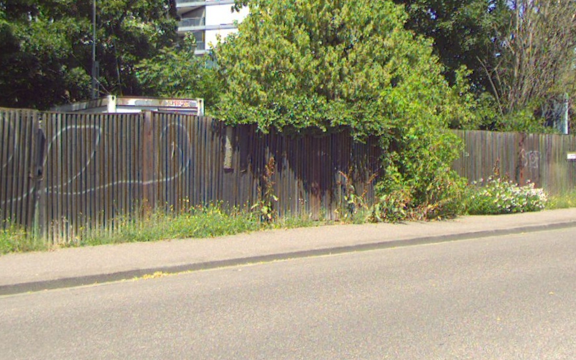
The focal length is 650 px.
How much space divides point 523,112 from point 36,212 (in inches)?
568

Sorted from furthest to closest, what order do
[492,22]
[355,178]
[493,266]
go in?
[492,22]
[355,178]
[493,266]

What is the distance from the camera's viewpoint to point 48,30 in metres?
26.0

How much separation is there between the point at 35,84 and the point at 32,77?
3218mm

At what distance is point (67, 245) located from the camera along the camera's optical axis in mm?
9238

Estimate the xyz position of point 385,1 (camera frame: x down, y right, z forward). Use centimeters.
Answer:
(-475, 269, 1800)

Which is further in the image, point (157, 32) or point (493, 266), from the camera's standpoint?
point (157, 32)

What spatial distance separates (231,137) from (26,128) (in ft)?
12.8

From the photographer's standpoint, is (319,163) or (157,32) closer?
(319,163)

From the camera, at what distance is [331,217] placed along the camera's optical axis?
1345 centimetres

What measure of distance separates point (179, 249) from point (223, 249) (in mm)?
624

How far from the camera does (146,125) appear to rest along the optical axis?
10919 mm

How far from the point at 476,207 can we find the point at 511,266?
7.63m

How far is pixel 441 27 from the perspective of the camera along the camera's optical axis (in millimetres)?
23899

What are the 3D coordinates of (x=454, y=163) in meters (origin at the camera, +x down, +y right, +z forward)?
(-0.43, 4.23, 17.05)

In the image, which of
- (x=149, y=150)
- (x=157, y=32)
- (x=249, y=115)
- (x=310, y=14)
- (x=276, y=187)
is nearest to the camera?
(x=149, y=150)

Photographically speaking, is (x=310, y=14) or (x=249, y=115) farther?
(x=310, y=14)

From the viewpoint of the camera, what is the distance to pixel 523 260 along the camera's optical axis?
9436 millimetres

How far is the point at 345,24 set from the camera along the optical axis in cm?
1760

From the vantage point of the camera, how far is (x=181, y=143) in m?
11.3

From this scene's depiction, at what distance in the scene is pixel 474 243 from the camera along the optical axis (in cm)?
1111

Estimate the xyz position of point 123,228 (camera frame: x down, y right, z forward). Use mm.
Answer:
(749, -2667, 10345)

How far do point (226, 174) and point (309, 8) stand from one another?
6.43m
